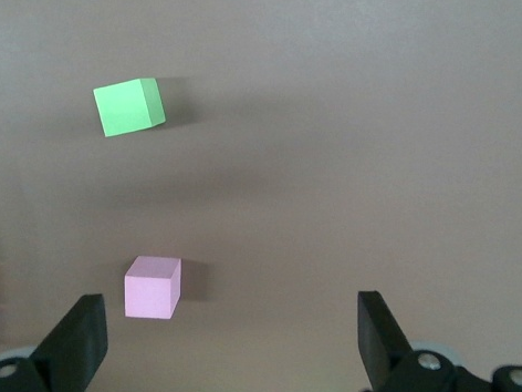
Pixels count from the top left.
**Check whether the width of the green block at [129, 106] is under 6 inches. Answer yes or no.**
Yes

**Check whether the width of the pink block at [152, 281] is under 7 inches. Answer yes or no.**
Yes

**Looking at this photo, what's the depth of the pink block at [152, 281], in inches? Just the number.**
21.9

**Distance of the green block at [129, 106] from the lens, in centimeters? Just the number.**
50.6

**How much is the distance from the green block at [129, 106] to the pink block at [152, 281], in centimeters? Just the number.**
23.0

